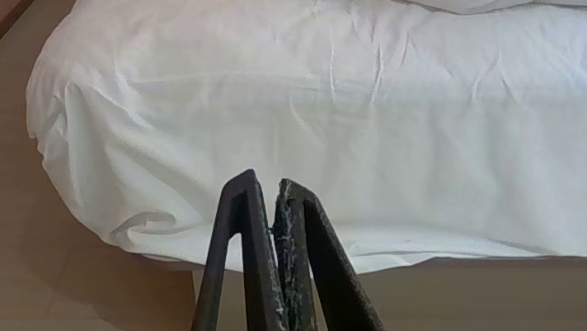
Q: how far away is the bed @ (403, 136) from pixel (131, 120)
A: 0.312 m.
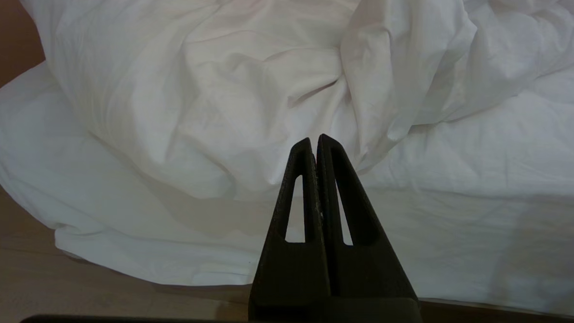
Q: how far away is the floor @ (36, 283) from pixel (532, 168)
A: 1.135 m.
